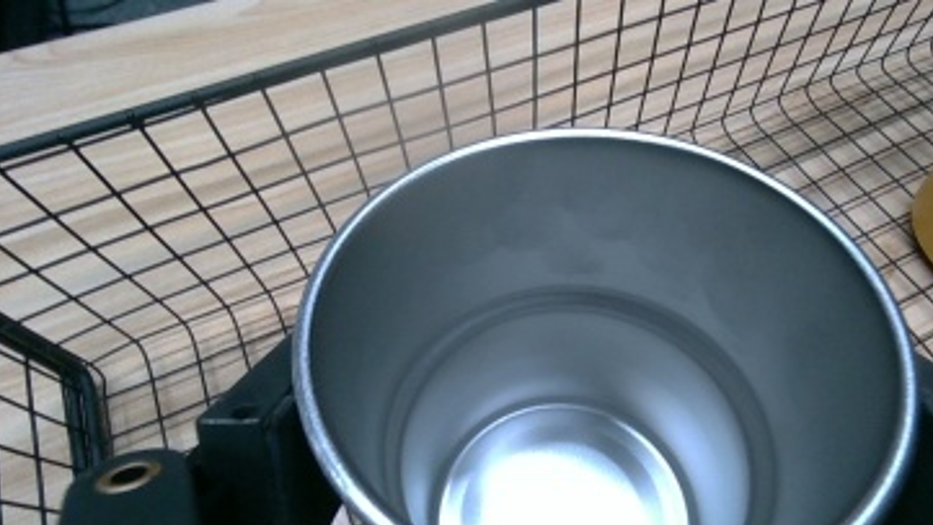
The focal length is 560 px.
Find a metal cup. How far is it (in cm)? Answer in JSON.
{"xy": [603, 368], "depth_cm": 11.7}
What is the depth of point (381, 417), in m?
0.086
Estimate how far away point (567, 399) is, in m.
0.123
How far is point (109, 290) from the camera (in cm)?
17.9
